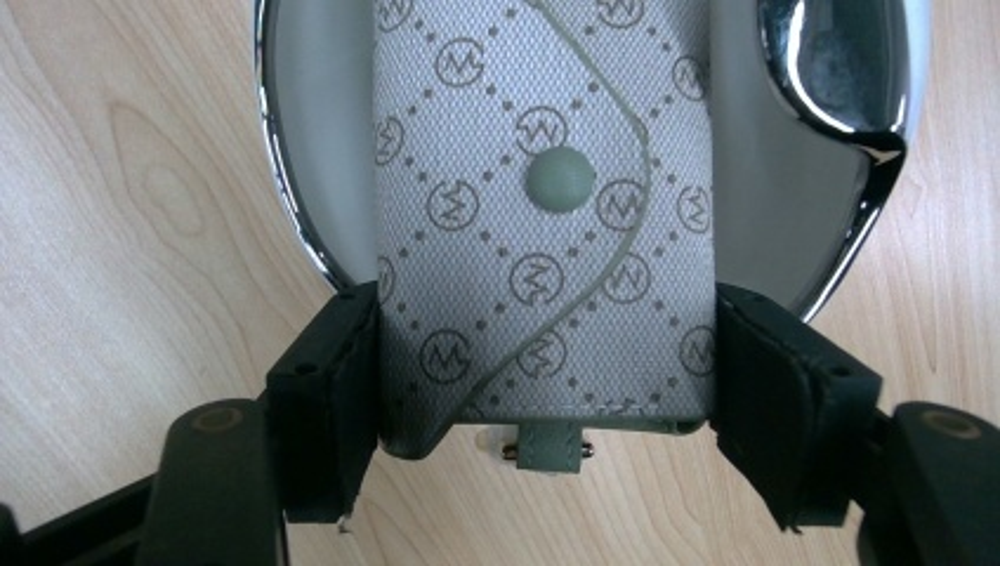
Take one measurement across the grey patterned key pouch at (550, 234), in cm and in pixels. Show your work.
True size ~ 5.1 cm
Edges: (381, 237), (711, 232)
Size in pixels = sqrt((711 - 381)**2 + (237 - 232)**2) = 330 px
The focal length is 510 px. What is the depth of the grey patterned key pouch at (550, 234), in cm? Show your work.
Depth = focal length * true size / size in pixels = 510 * 5.1 / 330 = 7.9 cm
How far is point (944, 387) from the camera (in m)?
0.276
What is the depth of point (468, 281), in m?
0.078
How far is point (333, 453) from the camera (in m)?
0.066
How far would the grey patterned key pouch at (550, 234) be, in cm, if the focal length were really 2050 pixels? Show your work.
Depth = focal length * true size / size in pixels = 2050 * 5.1 / 330 = 31.7 cm
